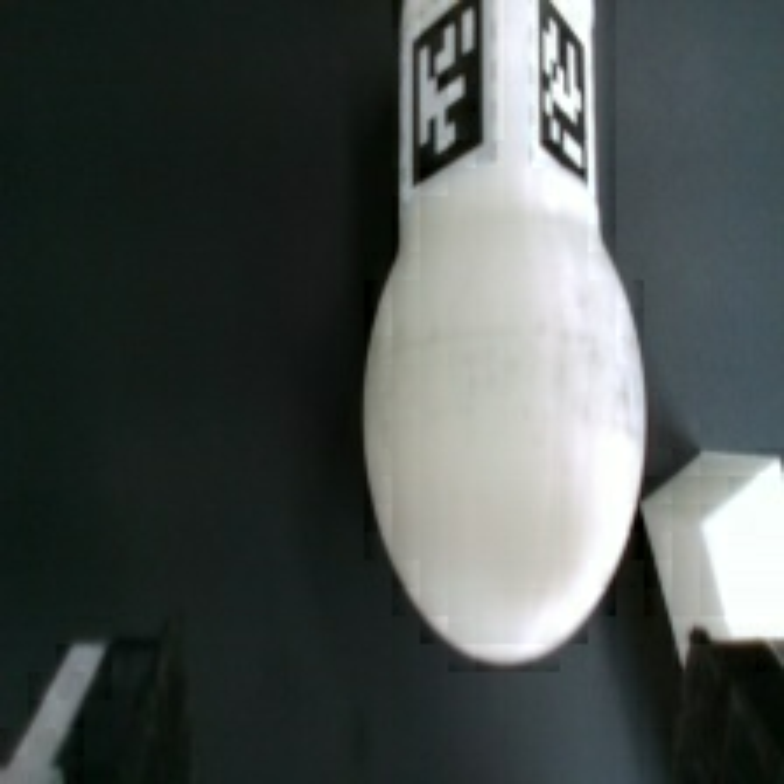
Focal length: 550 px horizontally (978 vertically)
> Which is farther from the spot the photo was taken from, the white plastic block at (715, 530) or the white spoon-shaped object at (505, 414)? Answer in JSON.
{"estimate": "white plastic block"}
